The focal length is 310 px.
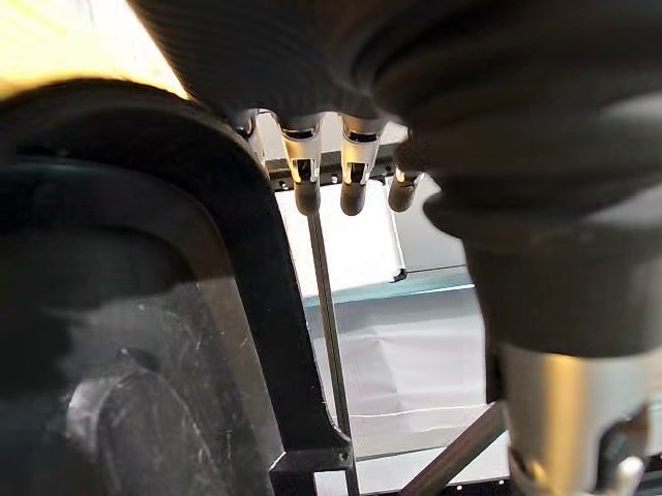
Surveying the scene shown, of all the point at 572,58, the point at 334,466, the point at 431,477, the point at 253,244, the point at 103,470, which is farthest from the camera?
the point at 431,477

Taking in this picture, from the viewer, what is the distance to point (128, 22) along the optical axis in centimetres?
9.4

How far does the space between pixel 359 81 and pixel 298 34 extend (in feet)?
0.049

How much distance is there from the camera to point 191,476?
0.119 metres

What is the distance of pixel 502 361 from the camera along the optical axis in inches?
2.52

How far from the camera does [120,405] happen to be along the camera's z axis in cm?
9.9

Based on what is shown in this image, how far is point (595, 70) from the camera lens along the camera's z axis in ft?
0.127

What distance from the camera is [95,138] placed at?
0.083 metres

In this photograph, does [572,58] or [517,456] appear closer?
[572,58]

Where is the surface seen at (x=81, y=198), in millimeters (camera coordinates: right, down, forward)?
(-76, -18, 92)

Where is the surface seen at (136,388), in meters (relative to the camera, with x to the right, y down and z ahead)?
(-0.068, 0.043, 0.104)

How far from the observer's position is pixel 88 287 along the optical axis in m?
0.099

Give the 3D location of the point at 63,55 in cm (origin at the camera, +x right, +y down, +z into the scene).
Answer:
(-6.5, -4.8, 7.2)

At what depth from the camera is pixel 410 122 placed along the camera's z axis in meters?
0.063

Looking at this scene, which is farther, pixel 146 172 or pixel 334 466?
pixel 334 466

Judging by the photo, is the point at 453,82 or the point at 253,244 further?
the point at 253,244

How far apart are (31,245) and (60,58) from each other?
1.77 inches

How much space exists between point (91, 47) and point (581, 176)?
0.363ft

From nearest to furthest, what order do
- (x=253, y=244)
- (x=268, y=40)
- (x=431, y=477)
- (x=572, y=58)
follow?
1. (x=572, y=58)
2. (x=268, y=40)
3. (x=253, y=244)
4. (x=431, y=477)

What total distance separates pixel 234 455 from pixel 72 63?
0.156 metres

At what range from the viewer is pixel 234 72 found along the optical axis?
0.076m

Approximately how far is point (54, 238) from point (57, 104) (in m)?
0.037

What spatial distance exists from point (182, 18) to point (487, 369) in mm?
97
